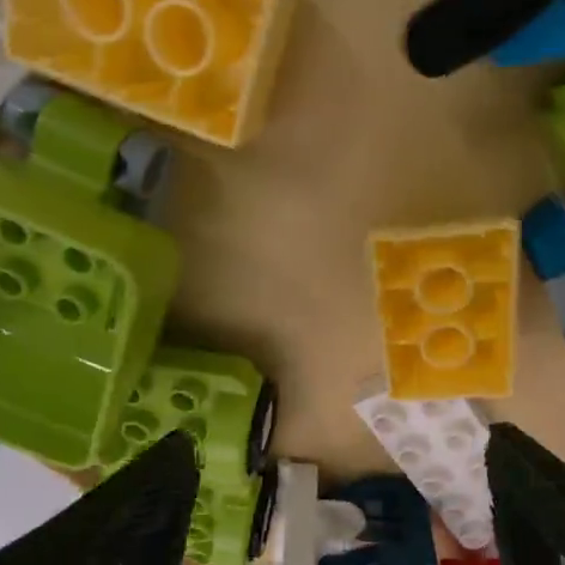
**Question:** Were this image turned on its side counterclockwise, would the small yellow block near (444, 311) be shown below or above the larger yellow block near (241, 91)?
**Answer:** Above

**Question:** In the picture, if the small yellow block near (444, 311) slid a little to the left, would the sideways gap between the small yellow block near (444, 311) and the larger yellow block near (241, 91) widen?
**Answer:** No

